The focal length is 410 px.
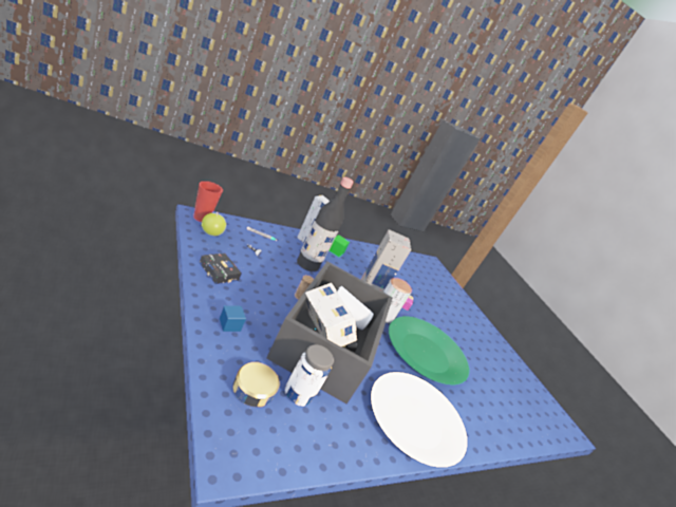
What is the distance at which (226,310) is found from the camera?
90.9 centimetres

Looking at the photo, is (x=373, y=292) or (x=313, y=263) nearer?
(x=373, y=292)

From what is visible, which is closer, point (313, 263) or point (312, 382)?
point (312, 382)

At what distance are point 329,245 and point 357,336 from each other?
289 mm

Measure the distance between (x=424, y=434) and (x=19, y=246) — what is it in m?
1.902

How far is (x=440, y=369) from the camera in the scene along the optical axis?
1.126 m

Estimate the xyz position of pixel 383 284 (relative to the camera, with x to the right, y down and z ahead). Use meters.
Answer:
(0.139, 0.094, 1.256)

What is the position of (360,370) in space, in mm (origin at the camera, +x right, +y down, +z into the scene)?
(46, 237, 842)

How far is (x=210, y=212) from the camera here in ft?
4.030

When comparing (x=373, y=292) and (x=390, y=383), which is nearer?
(x=390, y=383)

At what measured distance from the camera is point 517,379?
4.105 feet

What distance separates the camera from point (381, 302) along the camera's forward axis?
110.2 cm

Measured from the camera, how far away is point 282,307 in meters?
1.064

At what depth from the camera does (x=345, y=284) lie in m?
1.111

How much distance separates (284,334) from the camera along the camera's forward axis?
2.819ft

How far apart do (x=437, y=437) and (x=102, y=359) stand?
4.196ft

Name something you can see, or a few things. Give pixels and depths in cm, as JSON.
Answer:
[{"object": "cube", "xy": [232, 318], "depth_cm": 89.6}, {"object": "cup", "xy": [206, 200], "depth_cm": 119.1}, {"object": "plate", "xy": [429, 350], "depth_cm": 117.8}, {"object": "can", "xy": [256, 385], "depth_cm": 78.4}]

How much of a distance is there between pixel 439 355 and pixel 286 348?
1.674ft
